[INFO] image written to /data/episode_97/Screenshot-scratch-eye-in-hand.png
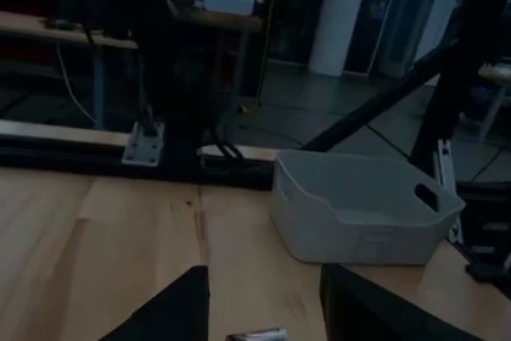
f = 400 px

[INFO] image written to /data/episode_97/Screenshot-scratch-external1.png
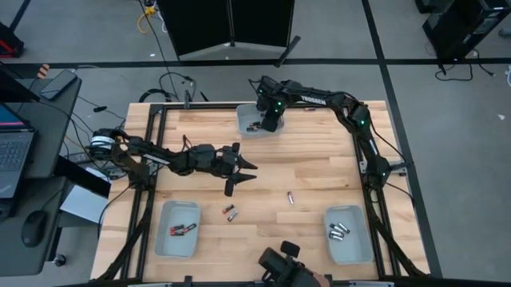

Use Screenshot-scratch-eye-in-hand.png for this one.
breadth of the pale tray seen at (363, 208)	8 inches
